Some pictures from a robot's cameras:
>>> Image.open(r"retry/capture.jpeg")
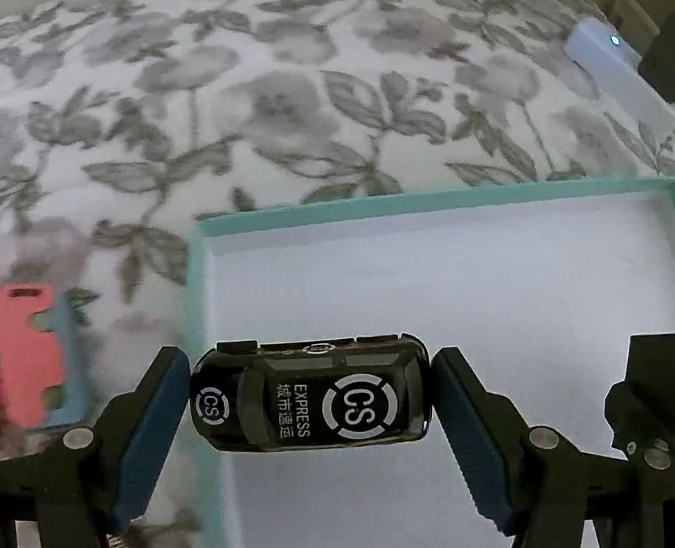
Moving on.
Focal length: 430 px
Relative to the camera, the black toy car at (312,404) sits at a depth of 10.0 cm.
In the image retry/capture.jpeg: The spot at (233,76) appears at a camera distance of 24.5 cm.
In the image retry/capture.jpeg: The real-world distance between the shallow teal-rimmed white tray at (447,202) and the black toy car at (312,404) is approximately 12.6 cm.
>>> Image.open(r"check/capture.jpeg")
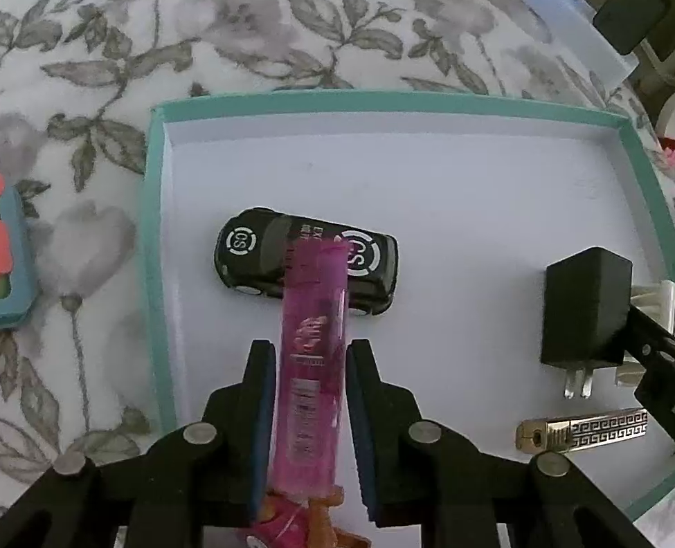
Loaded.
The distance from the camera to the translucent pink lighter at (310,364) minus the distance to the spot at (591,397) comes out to -7.5 cm.
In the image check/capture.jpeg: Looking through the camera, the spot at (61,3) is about 19.3 cm away.
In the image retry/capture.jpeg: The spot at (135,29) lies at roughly 26.5 cm from the camera.
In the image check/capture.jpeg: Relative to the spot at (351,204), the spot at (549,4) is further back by 8.0 cm.
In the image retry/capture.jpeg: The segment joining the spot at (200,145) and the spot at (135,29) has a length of 15.0 cm.
